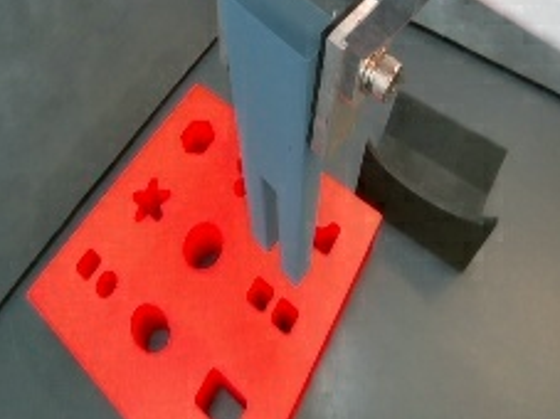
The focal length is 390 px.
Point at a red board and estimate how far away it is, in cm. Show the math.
Pixel: (164, 294)
Opposite edges: (94, 208), (311, 371)
Size in the image = √((311 − 94)² + (371 − 208)²) = 271 px
True size ≈ 22.7 cm
Distance from the camera = focal length × true size / size in the image = 390 × 22.7 / 271 = 32.7 cm
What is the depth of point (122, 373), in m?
0.30
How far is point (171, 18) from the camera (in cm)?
49.3
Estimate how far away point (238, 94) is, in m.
0.16
